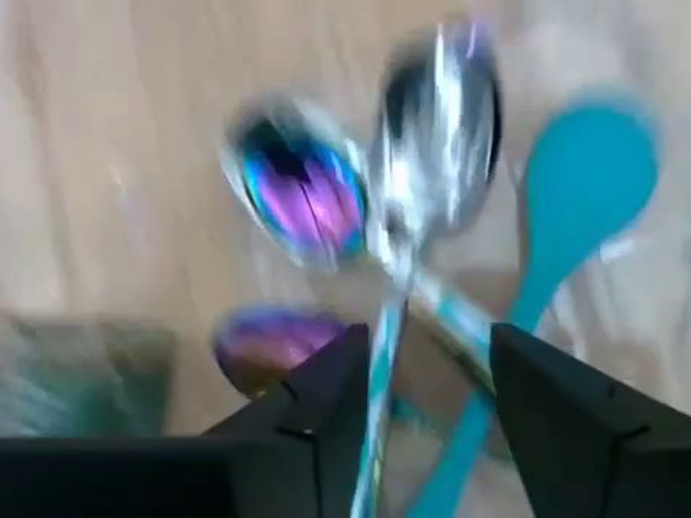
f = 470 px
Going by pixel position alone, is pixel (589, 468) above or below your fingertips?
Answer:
Below.
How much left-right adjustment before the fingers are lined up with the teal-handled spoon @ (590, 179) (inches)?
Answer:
1.9 in to the right.
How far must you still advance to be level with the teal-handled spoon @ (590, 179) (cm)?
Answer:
Approx. 3.7 cm.
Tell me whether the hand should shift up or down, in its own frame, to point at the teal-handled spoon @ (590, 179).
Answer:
Up.
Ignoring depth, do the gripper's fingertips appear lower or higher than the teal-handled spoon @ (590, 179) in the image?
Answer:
Lower.
